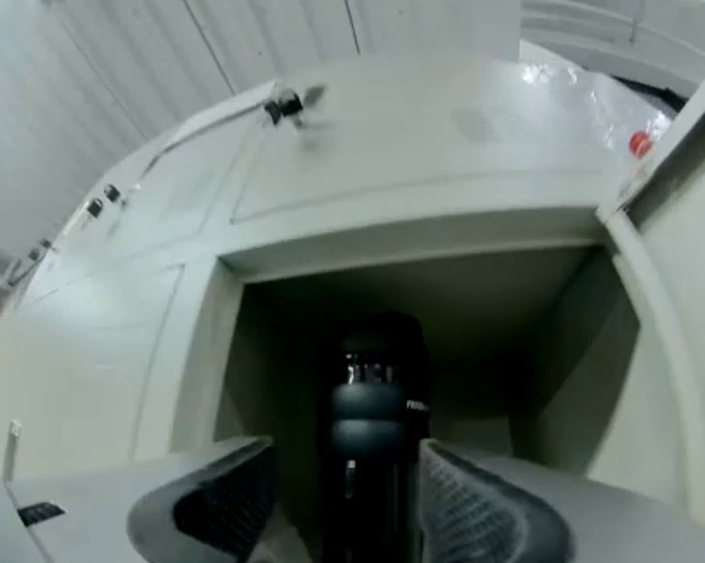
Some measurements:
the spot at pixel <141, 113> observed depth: 1280 mm
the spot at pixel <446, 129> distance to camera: 192 mm
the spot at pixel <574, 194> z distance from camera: 130 mm
